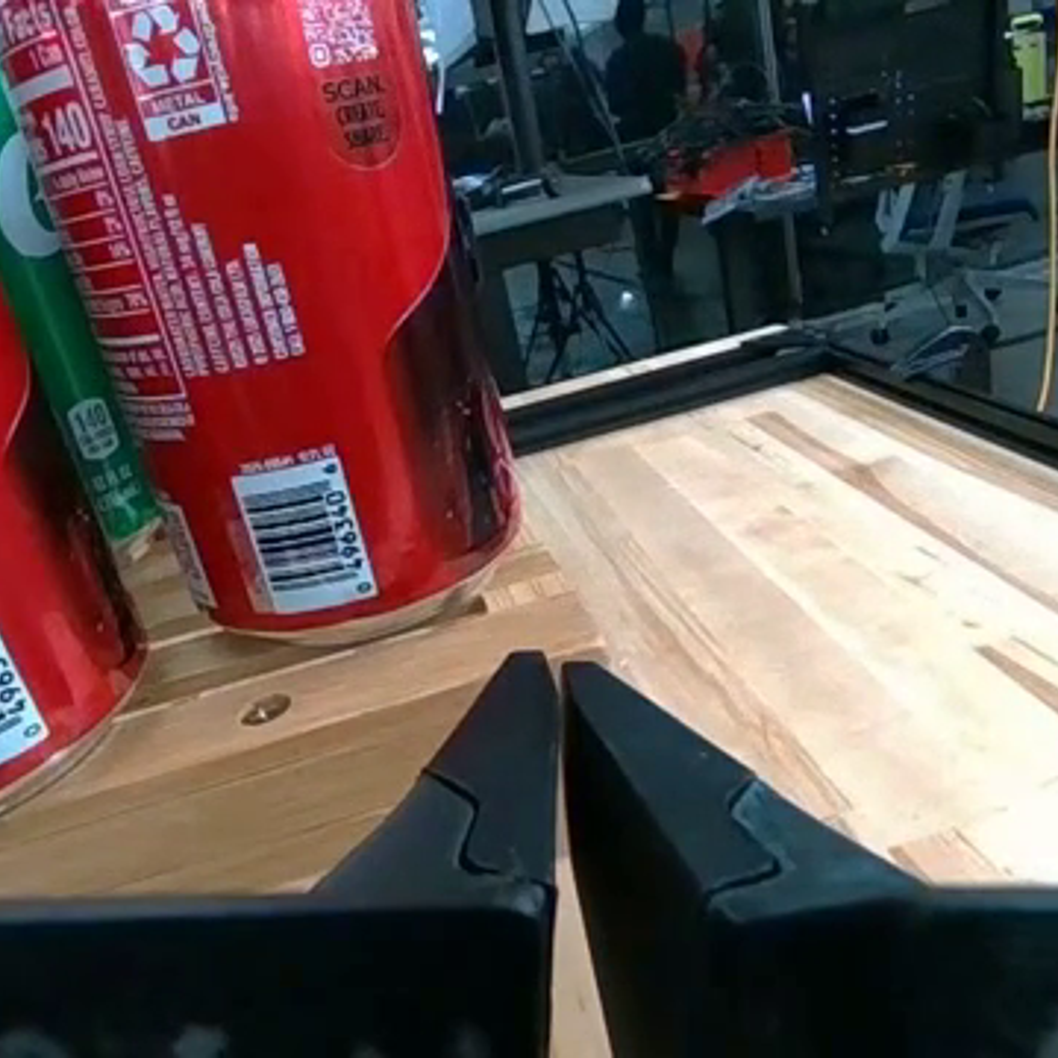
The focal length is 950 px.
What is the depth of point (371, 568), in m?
0.153
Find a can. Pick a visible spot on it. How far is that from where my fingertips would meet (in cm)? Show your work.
Where the fingertips would meet: pixel (577, 690), depth ≈ 10.9 cm
Can: pixel (227, 127), depth ≈ 13.5 cm
Ahead = object depth - fingertip depth = 13.5 - 10.9 = 2.6 cm
Right of the fingertips ≈ -4.7 cm
Down from the fingertips ≈ -7.6 cm
Total distance = √(ahead² + right² + down²) = √(2.6² + (-4.7)² + (-7.6)²) = 9.3 cm
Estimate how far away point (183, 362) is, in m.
0.146
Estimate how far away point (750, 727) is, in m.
0.388
